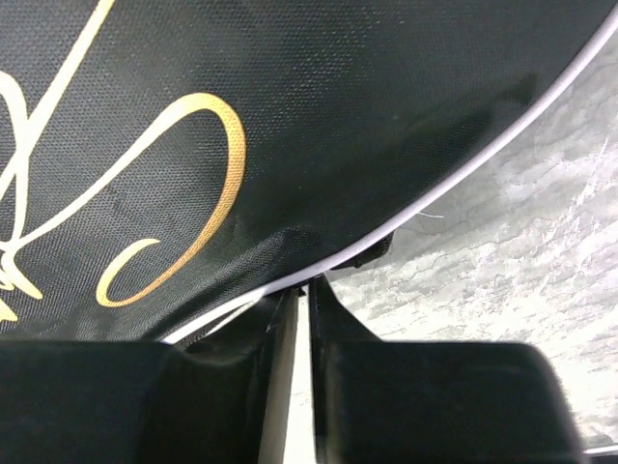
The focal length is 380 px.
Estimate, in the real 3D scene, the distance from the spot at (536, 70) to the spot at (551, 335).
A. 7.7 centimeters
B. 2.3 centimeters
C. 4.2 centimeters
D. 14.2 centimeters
D.
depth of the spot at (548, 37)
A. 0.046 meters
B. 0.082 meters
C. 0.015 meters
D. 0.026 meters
B.
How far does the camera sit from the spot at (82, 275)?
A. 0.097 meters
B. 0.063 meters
A.
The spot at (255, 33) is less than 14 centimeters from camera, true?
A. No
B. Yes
B.
